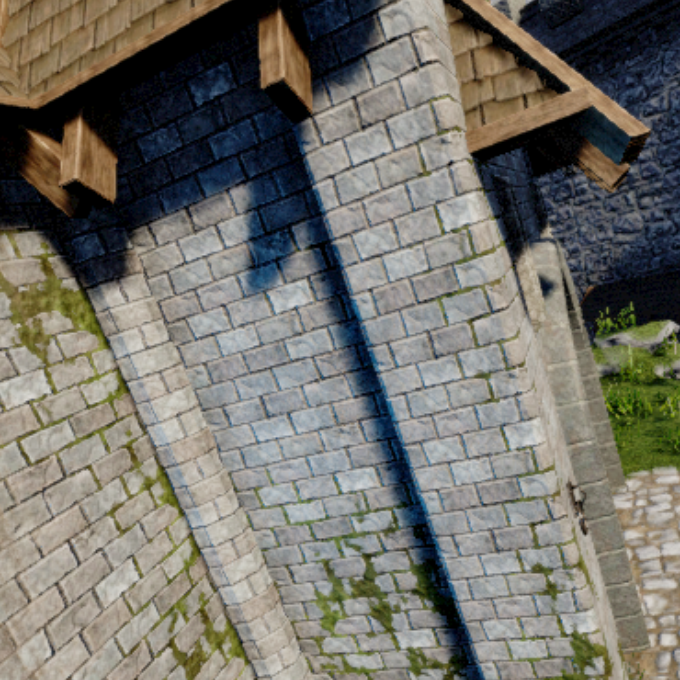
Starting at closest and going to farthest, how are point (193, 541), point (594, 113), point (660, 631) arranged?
point (594, 113) < point (193, 541) < point (660, 631)

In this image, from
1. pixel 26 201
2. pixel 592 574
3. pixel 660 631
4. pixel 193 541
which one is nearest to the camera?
pixel 592 574

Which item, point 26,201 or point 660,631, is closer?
point 26,201

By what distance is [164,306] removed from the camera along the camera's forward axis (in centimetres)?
484

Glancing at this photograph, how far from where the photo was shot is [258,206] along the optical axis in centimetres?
433

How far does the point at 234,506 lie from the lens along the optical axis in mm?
4973

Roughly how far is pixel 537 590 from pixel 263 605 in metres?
2.36

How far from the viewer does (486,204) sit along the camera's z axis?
151 inches

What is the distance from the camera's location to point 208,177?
4.42 metres

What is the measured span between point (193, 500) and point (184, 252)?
1963 millimetres

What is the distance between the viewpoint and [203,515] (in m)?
4.84

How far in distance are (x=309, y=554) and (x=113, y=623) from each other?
1537 mm

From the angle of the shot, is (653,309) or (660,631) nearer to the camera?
(660,631)

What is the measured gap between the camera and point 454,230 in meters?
3.63

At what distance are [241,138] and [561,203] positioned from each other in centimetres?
2336

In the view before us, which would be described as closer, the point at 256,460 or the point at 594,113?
the point at 594,113

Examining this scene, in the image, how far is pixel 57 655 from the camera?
375 cm

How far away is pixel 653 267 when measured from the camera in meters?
22.5

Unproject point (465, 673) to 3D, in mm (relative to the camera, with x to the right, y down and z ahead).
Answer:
(1054, 2786, 4607)

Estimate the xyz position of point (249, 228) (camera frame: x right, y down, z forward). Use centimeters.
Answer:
(-63, -78, 440)

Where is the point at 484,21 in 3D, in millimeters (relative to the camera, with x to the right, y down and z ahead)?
(972, -2086, 3985)

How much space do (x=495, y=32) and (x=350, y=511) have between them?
359cm

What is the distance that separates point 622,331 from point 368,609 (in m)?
11.2
